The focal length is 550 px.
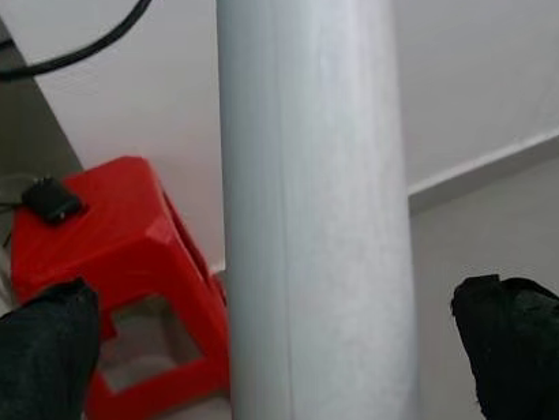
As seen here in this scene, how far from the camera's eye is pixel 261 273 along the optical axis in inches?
3.49

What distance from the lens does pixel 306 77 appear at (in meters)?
0.092

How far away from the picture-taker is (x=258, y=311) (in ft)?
0.287

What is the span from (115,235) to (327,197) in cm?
77.7

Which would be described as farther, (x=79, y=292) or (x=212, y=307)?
(x=212, y=307)

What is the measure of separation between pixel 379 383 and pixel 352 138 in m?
0.038

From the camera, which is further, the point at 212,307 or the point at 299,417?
the point at 212,307

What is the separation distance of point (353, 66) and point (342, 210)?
24mm

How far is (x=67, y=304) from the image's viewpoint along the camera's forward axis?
0.297 ft

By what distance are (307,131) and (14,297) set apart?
1.067 meters

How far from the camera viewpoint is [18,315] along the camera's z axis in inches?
3.39

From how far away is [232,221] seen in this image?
4.05 inches

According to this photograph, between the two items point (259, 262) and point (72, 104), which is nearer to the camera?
point (259, 262)

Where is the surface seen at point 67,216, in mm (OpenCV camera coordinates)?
(-349, 10, 877)

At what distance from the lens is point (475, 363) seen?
0.097 meters

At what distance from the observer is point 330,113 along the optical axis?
0.090 m

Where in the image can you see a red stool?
[122, 302]

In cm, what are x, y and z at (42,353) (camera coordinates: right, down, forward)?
(-3.5, 2.1, 7.6)
